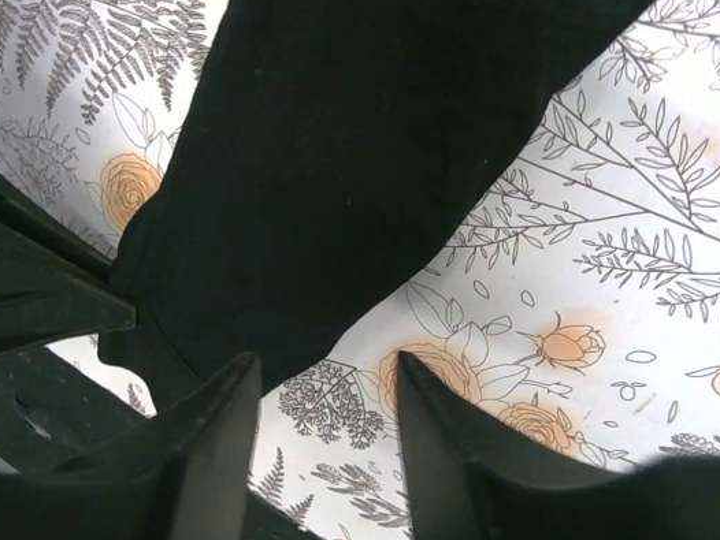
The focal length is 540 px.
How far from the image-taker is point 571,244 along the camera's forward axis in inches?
6.82

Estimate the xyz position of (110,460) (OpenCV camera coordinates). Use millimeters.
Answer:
(-35, 27, 72)

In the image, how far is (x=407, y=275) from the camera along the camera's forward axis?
192mm

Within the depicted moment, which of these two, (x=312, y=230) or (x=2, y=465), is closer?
(x=312, y=230)

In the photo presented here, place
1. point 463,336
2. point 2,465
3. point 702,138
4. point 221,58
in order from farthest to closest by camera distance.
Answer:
point 2,465 > point 463,336 > point 221,58 > point 702,138

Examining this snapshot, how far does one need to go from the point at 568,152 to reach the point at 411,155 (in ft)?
0.154

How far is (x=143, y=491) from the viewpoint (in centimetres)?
5.9

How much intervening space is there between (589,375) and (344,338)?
0.090m

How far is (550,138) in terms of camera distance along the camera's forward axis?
6.53 inches

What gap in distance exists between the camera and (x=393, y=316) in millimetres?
204

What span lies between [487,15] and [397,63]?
0.091 ft

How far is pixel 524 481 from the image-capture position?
0.063 metres

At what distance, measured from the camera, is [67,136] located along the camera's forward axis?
0.234m

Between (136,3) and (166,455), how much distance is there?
0.187 metres

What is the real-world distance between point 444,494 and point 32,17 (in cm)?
24.6

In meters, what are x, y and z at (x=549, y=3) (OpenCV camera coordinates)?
(0.050, -0.070, 0.147)

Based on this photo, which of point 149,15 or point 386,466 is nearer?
point 149,15

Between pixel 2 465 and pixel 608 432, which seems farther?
pixel 2 465

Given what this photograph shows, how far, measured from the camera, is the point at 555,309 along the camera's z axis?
18.1cm

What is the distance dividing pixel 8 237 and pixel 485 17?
0.545 ft

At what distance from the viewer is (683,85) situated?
0.150 meters

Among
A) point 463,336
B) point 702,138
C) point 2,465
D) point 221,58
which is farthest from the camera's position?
point 2,465

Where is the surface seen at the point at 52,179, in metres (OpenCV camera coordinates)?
(-0.144, -0.042, 0.245)
